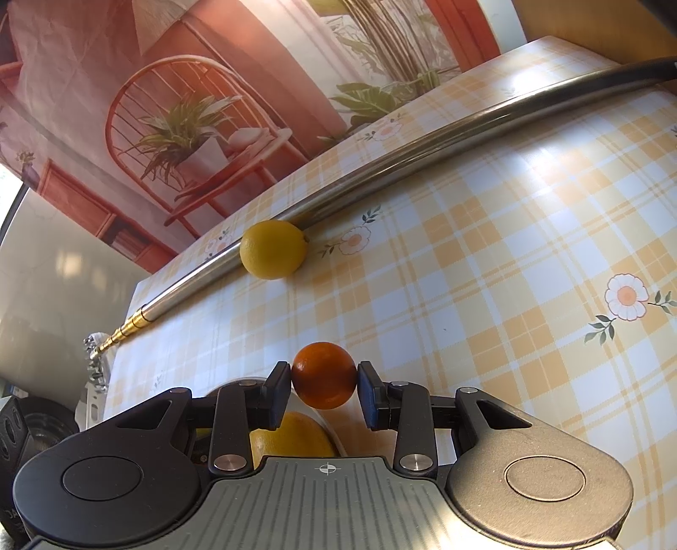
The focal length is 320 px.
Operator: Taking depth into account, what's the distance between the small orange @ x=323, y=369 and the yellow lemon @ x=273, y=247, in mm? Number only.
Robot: 156
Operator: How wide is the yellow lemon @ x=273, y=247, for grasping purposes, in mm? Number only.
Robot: 61
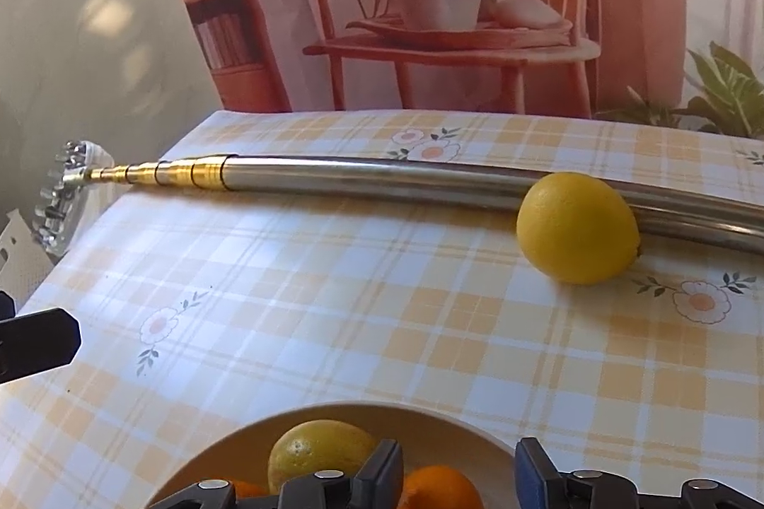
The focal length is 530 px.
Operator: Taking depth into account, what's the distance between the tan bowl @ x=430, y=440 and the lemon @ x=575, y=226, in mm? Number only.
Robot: 118
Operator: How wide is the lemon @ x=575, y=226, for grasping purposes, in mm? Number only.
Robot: 60
